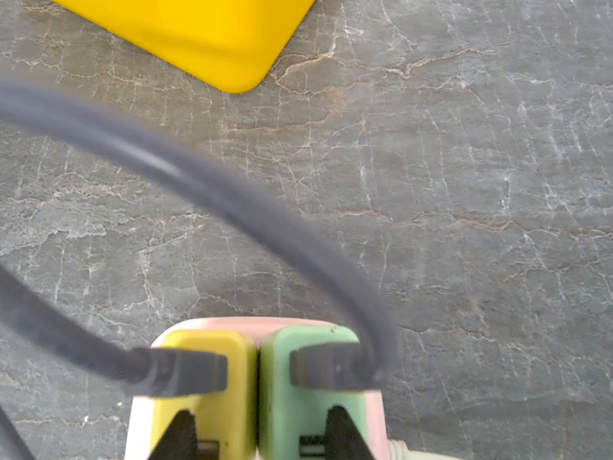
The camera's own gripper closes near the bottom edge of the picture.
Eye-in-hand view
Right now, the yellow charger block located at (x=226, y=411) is 1 centimetre from the gripper tips.
